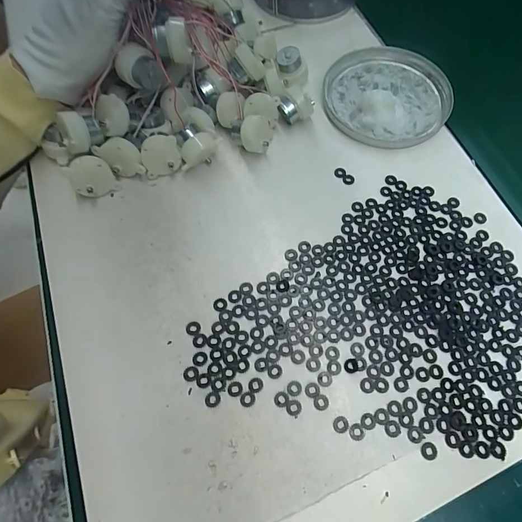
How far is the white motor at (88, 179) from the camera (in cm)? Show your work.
Edge pixels: (80, 156), (101, 197)
Actual span: about 3.9 cm
Span in pixels = sqrt((101 - 80)^2 + (197 - 156)^2) = 46 px
Focal length: about 350 px
Distance from the camera = focal length * actual span / span in pixels = 350 * 3.9 / 46 = 29.7 cm
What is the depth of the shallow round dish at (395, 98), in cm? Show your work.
Edge pixels: (322, 98), (453, 98)
Actual span: about 13.6 cm
Span in pixels = 453 - 322 = 131 px
Distance from the camera = focal length * actual span / span in pixels = 350 * 13.6 / 131 = 36.3 cm
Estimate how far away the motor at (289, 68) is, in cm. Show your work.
Edge pixels: (285, 46), (297, 84)
Actual span: about 4.2 cm
Span in pixels = sqrt((297 - 285)^2 + (84 - 46)^2) = 40 px
Distance from the camera = focal length * actual span / span in pixels = 350 * 4.2 / 40 = 36.8 cm
